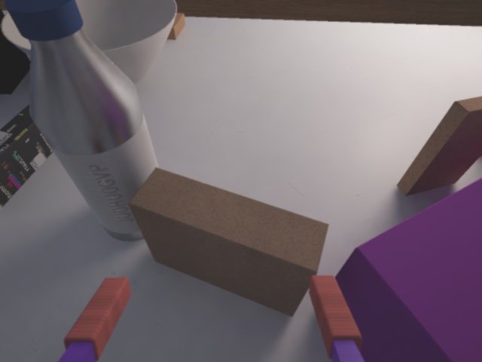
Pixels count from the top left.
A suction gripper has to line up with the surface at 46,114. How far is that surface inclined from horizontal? 64 degrees.
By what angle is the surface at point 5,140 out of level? 0 degrees.
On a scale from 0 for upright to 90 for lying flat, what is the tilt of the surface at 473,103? 90 degrees.
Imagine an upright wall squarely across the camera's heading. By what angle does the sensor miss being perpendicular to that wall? 38 degrees.
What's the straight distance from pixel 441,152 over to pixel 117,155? 26 centimeters.
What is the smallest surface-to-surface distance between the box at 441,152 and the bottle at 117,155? 23 centimeters.
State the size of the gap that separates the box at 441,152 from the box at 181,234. 14 centimeters.
